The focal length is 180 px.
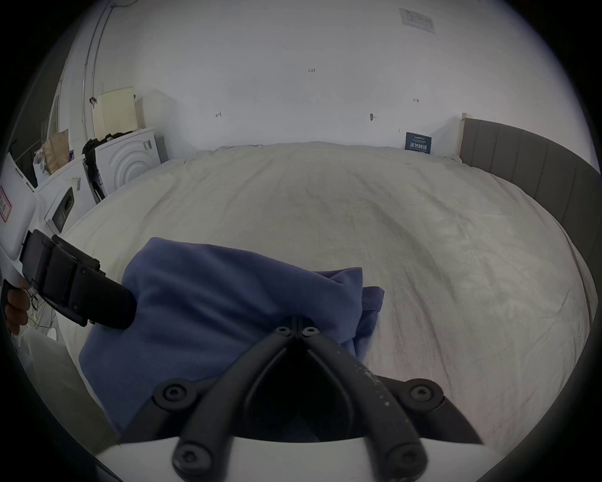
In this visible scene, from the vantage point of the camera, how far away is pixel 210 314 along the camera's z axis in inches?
4.10

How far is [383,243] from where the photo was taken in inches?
7.26

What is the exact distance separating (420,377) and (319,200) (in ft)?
0.821

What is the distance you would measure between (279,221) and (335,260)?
9.6cm

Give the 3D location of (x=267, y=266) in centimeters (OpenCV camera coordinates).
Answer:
(-2.2, 1.6, 11.3)

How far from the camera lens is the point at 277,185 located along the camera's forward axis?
322 millimetres

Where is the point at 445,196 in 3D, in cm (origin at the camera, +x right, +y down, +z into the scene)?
(28.9, -9.0, 27.4)

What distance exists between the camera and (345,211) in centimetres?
23.9

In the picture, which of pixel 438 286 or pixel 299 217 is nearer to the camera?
pixel 438 286

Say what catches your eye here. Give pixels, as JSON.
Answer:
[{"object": "grey padded headboard", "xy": [527, 163]}]

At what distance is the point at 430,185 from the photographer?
0.318 meters

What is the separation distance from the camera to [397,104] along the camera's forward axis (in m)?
0.714

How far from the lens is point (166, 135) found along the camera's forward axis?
3.398ft

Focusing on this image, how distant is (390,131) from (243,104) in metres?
0.911

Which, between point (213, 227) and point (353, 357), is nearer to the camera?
point (353, 357)

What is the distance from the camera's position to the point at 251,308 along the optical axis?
0.108 meters

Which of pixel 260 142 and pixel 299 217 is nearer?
pixel 299 217

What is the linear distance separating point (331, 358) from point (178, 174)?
0.677 meters
